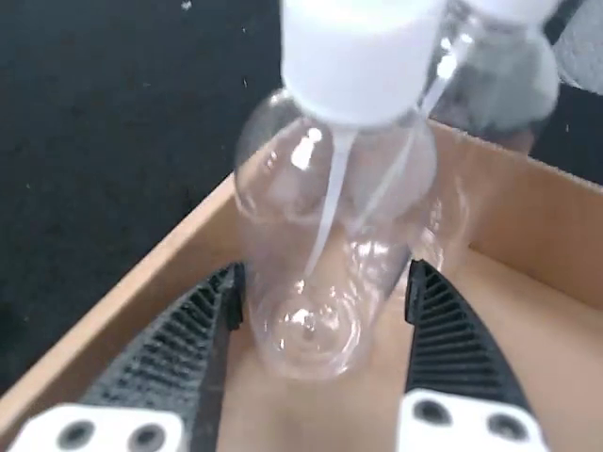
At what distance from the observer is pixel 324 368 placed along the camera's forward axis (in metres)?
0.150

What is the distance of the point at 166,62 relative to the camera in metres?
0.267

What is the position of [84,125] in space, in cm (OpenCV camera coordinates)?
(-11.4, -5.2, 23.0)

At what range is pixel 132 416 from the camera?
0.255 ft

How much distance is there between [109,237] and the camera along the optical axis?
0.184 metres

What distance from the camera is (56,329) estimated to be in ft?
0.519

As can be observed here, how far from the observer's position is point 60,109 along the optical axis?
9.33 inches

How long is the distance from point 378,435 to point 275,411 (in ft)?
0.111

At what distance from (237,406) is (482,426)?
88mm

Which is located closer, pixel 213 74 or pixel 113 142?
pixel 113 142

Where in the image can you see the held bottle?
(330, 236)

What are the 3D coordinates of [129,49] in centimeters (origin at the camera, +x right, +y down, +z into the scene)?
(-10.7, -11.1, 27.5)

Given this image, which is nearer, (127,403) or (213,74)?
(127,403)

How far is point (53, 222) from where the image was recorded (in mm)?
189

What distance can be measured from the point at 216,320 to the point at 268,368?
0.160 ft

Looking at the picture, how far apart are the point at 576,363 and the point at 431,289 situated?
8.0 centimetres

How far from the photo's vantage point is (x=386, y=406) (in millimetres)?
143

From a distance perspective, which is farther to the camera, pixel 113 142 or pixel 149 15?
pixel 149 15
